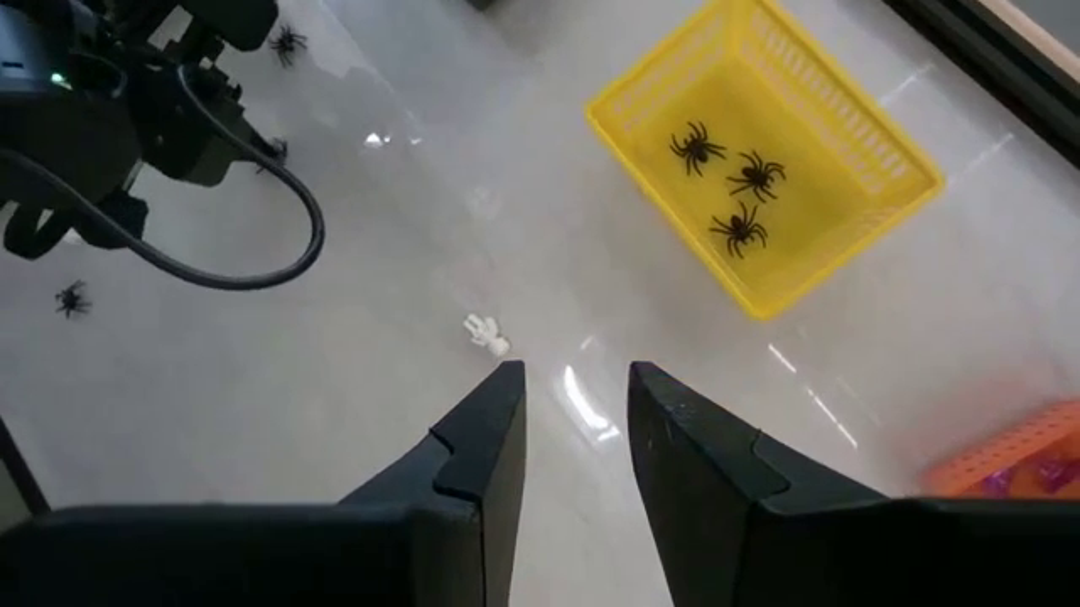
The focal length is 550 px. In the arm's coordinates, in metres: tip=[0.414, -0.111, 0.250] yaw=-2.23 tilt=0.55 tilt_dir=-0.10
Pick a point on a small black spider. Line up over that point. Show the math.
Small black spider: pixel (696, 149)
Going straight down, the gripper lands at: (675, 368)
Error right in the picture ≈ 0.016 m
Error up in the picture ≈ 0.135 m
Picture right, in the arm's axes = (cos(yaw), sin(yaw)) = (cos(-2.23), sin(-2.23)) = (-0.612, -0.790)
Picture up, in the arm's axes = (-sin(yaw), cos(yaw)) = (0.790, -0.612)
Move = error right × picture right + error up × picture up = 0.016 × (-0.612, -0.790) + 0.135 × (0.790, -0.612) = (0.097, -0.095) m
Goal = tip + move = (0.414, -0.111) + (0.097, -0.095) = (0.511, -0.206) m
Length of the move = √(0.097² + (-0.095)²) = 0.136 m
Lined up to begin with (within 0.02 m)? 0.136 ≥ 0.02, so no
